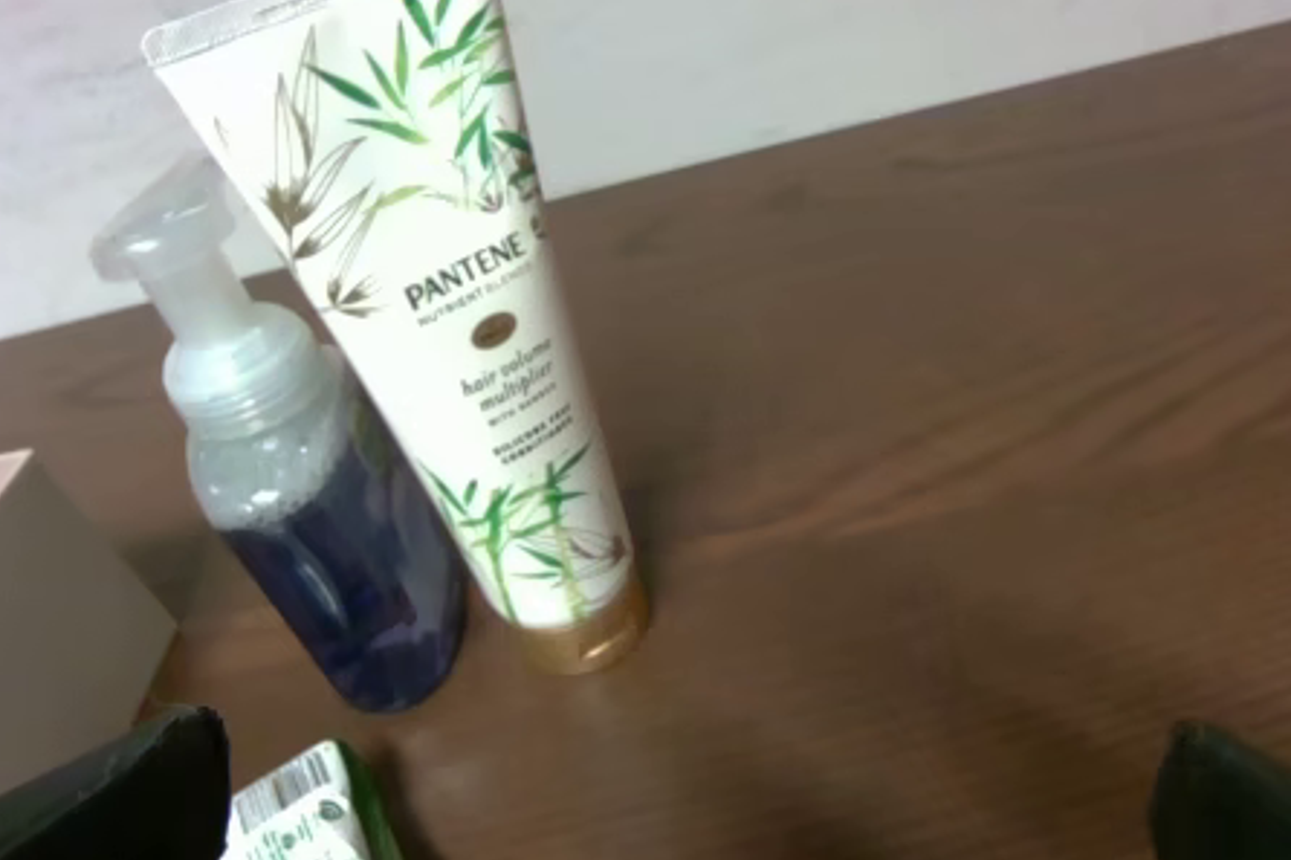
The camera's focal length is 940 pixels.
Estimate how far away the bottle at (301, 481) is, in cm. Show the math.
True size: about 16.8 cm
Opposite edges: (124, 209), (435, 687)
Size in the image = sqrt((435 - 124)^2 + (687 - 209)^2) = 570 px
Depth = focal length * true size / size in the image = 940 * 16.8 / 570 = 27.7 cm
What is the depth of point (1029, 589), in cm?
29.5
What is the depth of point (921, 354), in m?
0.40
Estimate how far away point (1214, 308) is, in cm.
38.2
